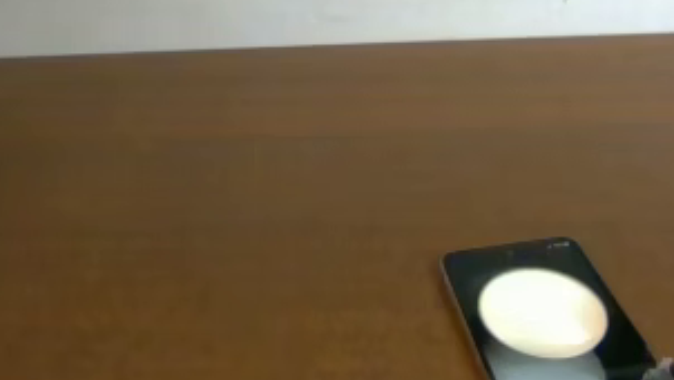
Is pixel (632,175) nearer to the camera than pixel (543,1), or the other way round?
Pixel (632,175)
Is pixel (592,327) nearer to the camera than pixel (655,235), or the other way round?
Pixel (592,327)
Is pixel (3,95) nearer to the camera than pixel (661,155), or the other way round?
Pixel (661,155)
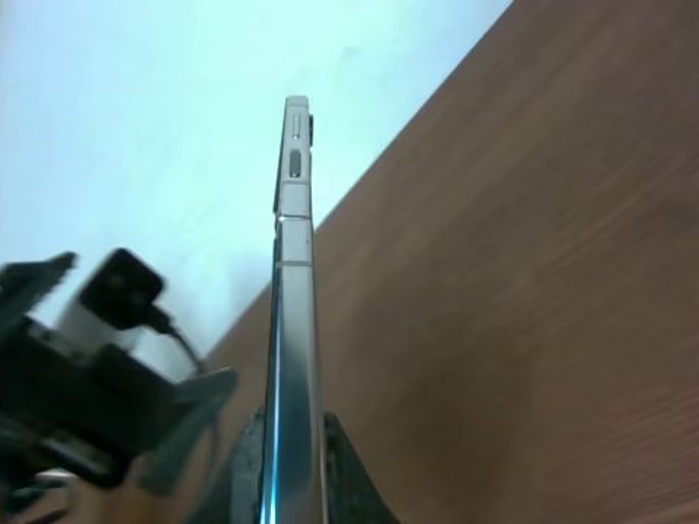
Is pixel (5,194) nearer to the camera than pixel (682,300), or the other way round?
Pixel (682,300)
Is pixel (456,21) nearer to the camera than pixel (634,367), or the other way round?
Pixel (634,367)
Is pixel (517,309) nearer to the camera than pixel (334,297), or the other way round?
Pixel (517,309)
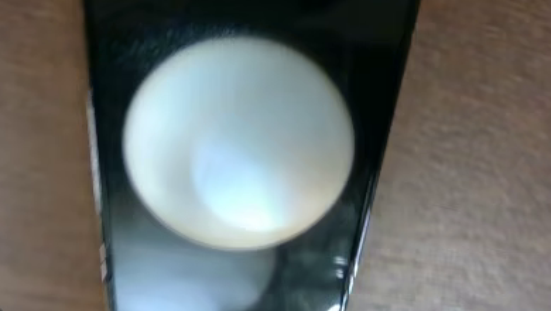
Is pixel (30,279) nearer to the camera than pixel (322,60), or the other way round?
Pixel (322,60)
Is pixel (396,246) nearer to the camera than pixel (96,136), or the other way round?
Pixel (96,136)
